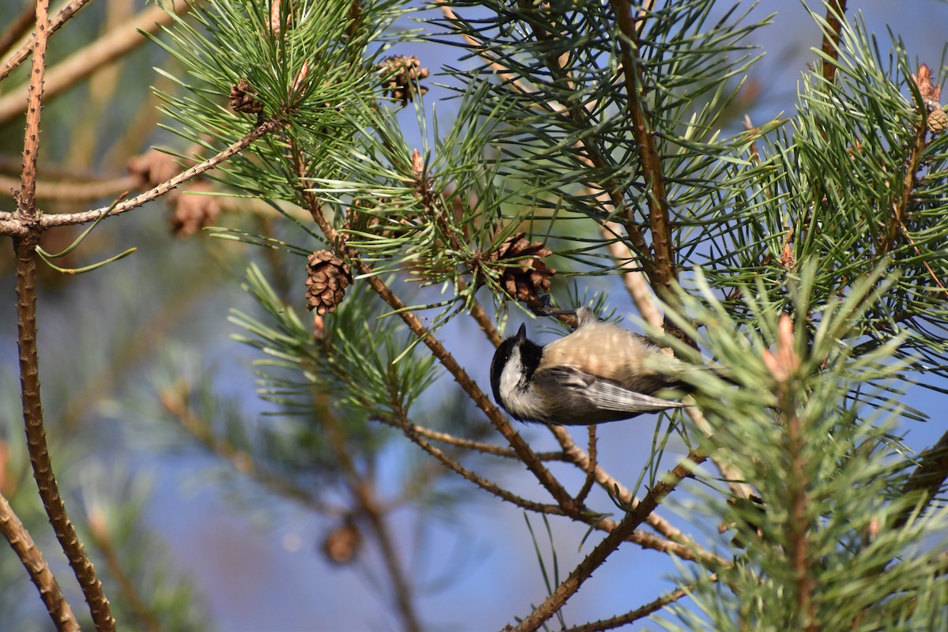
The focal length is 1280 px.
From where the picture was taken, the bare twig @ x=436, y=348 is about 0.527 m away.
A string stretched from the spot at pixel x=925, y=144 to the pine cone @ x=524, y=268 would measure 0.159 m.
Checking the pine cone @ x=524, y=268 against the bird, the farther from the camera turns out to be the bird.
